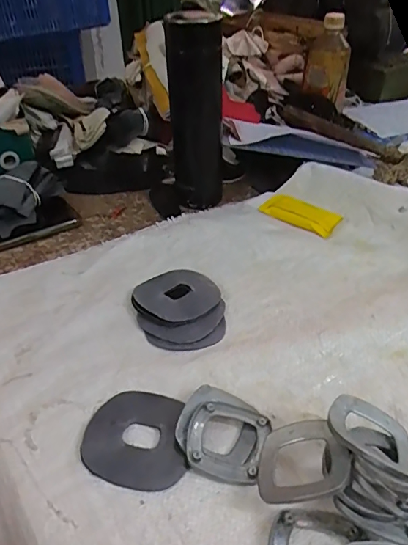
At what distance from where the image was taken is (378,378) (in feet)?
1.265

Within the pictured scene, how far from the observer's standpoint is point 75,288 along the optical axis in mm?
478

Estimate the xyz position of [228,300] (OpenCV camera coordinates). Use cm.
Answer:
(2.6, 2.9, 46.8)

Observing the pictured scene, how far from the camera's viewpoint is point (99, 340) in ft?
1.385

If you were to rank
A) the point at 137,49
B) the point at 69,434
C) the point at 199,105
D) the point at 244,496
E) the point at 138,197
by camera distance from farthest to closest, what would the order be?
the point at 137,49 > the point at 138,197 > the point at 199,105 > the point at 69,434 > the point at 244,496

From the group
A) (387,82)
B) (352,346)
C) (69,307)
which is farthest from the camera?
(387,82)

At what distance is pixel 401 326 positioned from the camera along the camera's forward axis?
424 millimetres

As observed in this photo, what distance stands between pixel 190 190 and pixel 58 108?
0.334 meters

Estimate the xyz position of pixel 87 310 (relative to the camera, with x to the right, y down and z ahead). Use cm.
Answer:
(-11.6, 3.8, 45.3)

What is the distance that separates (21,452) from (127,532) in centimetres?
10.1

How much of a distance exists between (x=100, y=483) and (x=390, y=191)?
471mm

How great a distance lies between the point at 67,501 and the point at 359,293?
33.2cm

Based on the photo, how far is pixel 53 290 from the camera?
0.473 metres

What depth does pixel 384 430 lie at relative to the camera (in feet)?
1.045

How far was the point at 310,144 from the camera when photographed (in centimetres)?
69.8

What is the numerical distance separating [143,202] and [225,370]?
333 mm

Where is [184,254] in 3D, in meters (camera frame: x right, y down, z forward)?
(-0.023, -0.020, 0.522)

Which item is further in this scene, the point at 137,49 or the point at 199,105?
the point at 137,49

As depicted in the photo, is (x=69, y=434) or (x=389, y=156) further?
(x=389, y=156)

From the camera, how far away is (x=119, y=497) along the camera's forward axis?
0.989 feet

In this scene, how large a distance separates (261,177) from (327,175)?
0.103m

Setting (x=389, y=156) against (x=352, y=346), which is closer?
(x=352, y=346)

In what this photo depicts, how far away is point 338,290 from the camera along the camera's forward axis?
48.0 cm
